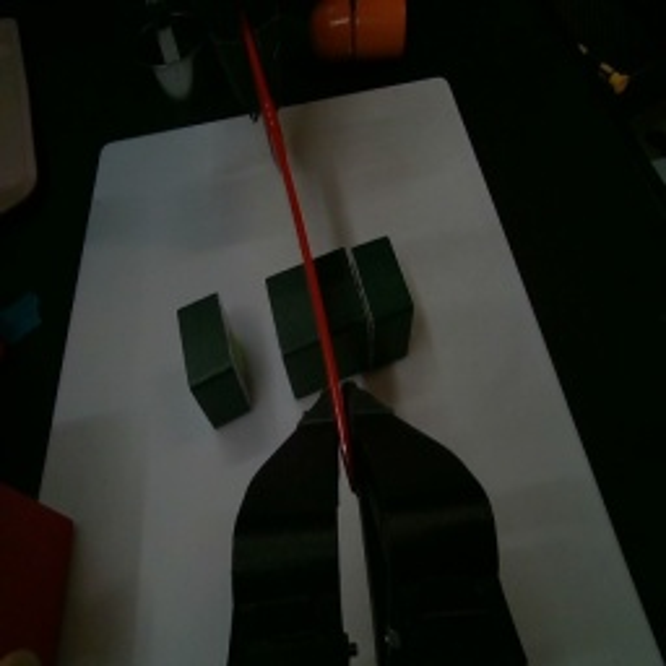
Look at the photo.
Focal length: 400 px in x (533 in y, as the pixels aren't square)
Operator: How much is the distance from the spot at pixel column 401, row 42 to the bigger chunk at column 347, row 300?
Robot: ~17.1 centimeters
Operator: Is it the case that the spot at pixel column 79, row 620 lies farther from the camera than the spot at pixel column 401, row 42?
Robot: No
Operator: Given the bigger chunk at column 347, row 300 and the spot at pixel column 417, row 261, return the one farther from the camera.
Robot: The spot at pixel column 417, row 261, it's more distant.
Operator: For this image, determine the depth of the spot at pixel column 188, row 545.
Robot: 16.0 centimeters or so.
